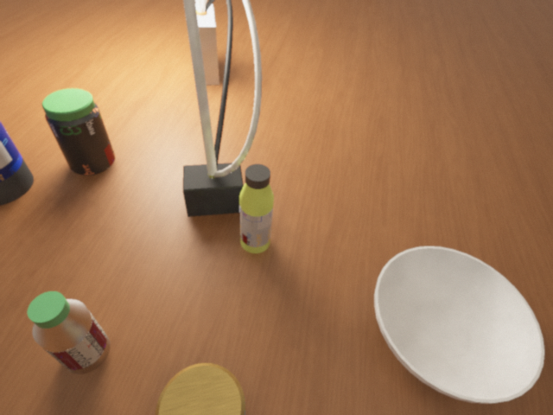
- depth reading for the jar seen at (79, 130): 51 cm
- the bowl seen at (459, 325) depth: 44 cm
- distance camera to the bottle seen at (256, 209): 43 cm
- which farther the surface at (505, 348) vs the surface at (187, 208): the surface at (187, 208)
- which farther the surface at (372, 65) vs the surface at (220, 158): the surface at (372, 65)
